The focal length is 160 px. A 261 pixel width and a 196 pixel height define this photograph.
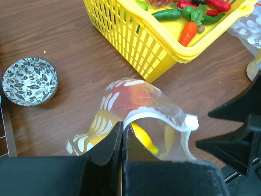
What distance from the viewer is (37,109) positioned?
39.5cm

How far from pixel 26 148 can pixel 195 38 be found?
0.558 metres

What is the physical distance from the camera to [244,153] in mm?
204

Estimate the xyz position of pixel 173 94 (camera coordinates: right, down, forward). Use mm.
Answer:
(114, -14, 451)

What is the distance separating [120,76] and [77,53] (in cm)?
13.6

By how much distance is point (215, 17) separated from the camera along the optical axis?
500mm

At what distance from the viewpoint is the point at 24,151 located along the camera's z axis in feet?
1.215

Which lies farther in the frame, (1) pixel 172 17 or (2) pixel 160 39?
(1) pixel 172 17

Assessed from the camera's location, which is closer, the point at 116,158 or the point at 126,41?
the point at 116,158

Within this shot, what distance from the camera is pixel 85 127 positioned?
40.0cm

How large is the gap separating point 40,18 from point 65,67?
0.551ft

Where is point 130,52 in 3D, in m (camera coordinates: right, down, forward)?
(-0.006, -0.109, 0.372)

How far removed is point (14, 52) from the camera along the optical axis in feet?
1.377

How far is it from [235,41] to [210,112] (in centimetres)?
36.3

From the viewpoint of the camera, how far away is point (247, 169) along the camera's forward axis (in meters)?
0.204

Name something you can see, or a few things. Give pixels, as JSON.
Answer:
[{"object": "whitish zipper", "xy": [157, 114]}, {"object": "banana", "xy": [143, 139]}]

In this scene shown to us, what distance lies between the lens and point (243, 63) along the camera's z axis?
50.6 centimetres

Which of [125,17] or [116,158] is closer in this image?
[116,158]
